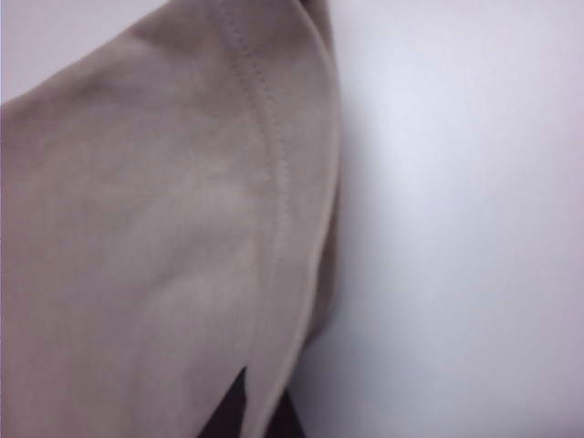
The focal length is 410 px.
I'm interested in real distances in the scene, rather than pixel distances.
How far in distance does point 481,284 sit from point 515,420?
2.9 centimetres

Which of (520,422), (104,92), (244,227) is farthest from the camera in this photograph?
(104,92)

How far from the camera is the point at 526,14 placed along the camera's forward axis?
9.8 cm

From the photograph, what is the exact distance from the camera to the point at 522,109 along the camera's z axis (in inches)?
3.77

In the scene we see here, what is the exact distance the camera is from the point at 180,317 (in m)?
0.118

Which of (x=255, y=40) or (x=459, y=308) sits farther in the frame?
(x=255, y=40)

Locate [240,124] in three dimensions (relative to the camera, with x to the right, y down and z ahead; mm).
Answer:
(-17, -28, 123)

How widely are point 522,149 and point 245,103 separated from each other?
0.075 m

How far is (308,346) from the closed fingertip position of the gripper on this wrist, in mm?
18

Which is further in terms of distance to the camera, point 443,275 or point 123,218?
point 123,218

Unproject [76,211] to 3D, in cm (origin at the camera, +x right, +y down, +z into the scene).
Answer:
(-7.4, -0.2, 13.9)

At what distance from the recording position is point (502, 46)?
0.099 meters

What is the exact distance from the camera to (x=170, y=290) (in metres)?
0.121

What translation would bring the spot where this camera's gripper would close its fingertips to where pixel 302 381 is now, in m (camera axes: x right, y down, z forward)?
(0.010, 0.005, 0.012)

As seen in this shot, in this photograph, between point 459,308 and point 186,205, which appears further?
point 186,205

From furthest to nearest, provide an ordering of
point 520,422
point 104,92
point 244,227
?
point 104,92 → point 244,227 → point 520,422

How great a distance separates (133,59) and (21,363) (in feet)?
0.344

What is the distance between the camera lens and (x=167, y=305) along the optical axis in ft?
0.395

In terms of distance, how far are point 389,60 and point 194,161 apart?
63 mm

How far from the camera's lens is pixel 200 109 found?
0.425ft

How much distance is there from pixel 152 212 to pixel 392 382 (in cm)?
8.4

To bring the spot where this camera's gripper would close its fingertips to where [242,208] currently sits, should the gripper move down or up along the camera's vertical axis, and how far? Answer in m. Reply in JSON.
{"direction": "up", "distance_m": 0.040}

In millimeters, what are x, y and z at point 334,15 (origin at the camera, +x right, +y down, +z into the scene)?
(10, -56, 116)

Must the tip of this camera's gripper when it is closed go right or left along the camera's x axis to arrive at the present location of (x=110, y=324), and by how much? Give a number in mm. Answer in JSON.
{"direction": "left", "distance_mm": 48}

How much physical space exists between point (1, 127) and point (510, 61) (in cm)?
17.1

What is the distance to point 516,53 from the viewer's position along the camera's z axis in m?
0.098

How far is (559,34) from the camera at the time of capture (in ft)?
0.310
